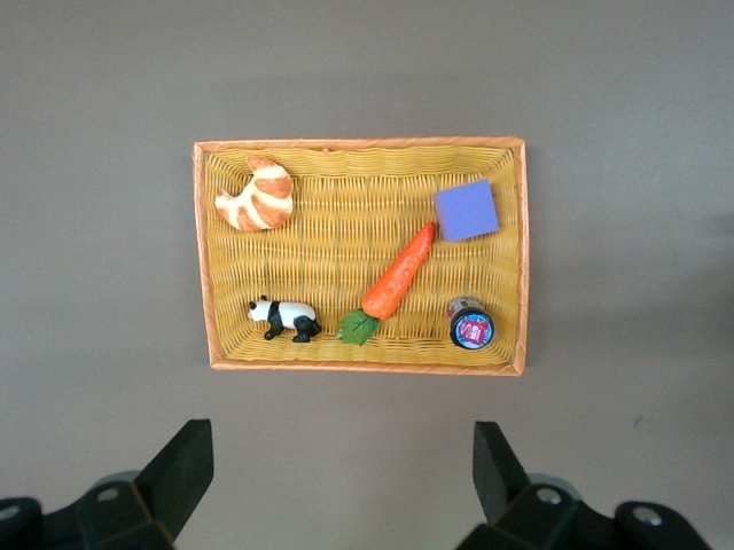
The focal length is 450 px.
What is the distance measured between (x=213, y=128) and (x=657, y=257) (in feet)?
1.99

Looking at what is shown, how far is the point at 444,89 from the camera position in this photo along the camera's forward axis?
565mm

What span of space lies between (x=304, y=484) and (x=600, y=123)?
2.075 feet

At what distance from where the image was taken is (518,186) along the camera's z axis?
510 millimetres

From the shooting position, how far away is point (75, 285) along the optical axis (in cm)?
62.9

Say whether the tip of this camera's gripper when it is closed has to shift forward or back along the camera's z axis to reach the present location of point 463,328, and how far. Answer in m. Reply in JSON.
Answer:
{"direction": "forward", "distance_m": 0.346}

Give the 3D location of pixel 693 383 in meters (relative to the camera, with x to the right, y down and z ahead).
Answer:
(0.430, 0.138, 0.588)

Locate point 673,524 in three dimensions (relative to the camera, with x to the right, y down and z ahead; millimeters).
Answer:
(65, 52, 94)

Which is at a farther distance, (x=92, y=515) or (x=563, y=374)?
(x=563, y=374)

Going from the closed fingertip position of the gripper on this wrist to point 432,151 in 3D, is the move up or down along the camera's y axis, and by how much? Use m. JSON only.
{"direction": "up", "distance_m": 0.214}

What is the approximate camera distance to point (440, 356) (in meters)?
0.56

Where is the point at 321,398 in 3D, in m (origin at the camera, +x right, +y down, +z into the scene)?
(-0.069, 0.166, 0.624)

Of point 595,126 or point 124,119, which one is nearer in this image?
point 595,126

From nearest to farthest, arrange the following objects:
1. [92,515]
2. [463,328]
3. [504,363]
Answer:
[92,515] < [463,328] < [504,363]

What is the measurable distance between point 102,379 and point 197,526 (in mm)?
261

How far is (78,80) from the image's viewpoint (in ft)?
1.95

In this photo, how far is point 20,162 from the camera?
0.61m

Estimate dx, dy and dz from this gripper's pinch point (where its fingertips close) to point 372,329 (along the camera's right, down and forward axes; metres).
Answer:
(0.012, 0.002, 0.414)

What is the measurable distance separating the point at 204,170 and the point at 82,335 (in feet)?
1.03

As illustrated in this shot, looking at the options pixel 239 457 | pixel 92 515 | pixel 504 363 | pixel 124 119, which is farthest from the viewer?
pixel 239 457

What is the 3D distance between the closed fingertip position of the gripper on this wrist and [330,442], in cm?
49.9

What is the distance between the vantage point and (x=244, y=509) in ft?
2.14

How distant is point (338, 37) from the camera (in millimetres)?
567

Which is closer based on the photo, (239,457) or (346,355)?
(346,355)

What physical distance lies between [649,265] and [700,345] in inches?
5.05

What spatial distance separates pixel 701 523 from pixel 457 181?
57.9 centimetres

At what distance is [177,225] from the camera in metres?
0.61
